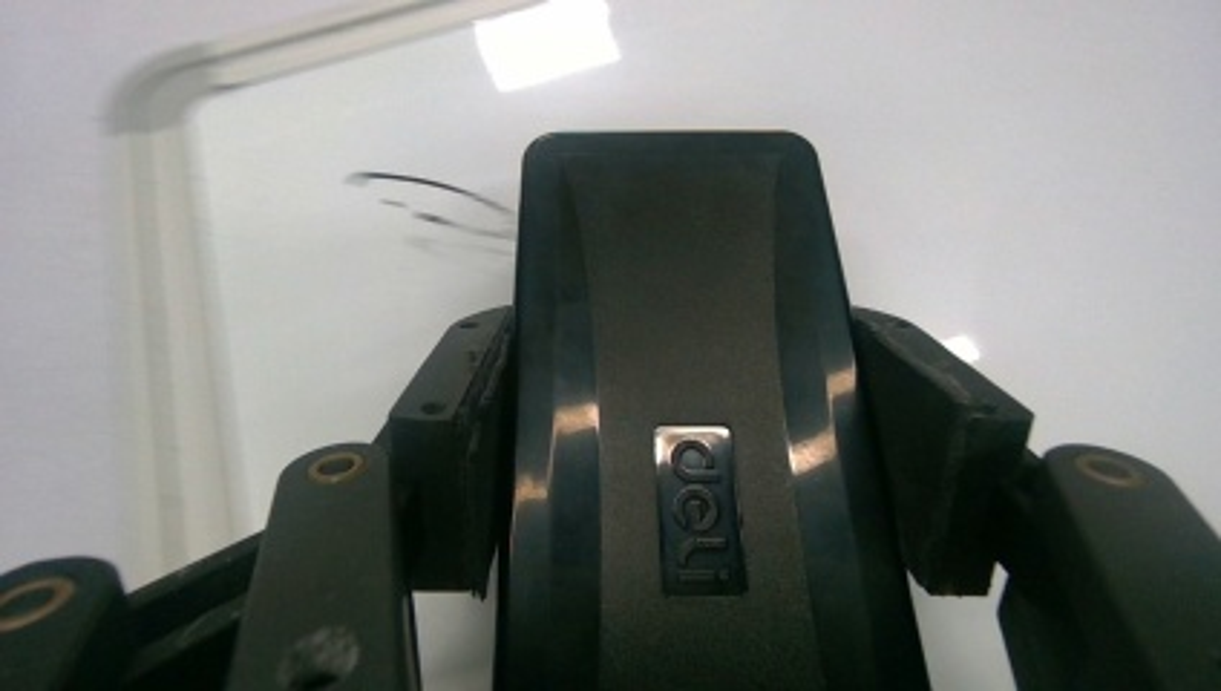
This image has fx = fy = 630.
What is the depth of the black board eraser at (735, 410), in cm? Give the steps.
Real size: about 4.5 cm
Opposite edges: (519, 410), (859, 410)
Apparent size = 859 - 519 = 340 px
Distance = focal length * real size / apparent size = 630 * 4.5 / 340 = 8.3 cm
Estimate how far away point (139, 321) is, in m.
0.134
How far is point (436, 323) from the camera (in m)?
0.125
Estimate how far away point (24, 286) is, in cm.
13.9
